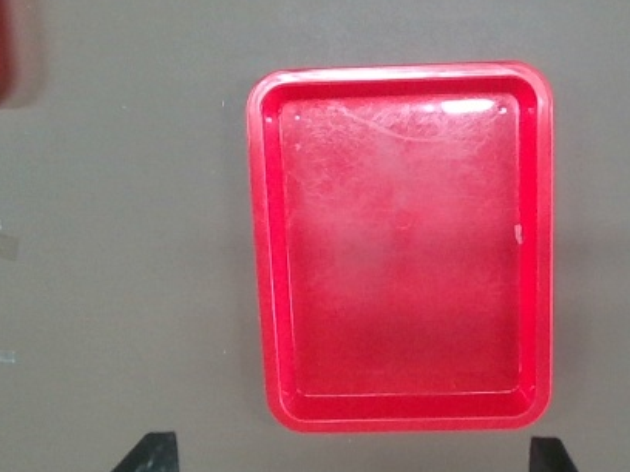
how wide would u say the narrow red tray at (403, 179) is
0.264 m
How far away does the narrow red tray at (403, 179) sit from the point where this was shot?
0.553 m
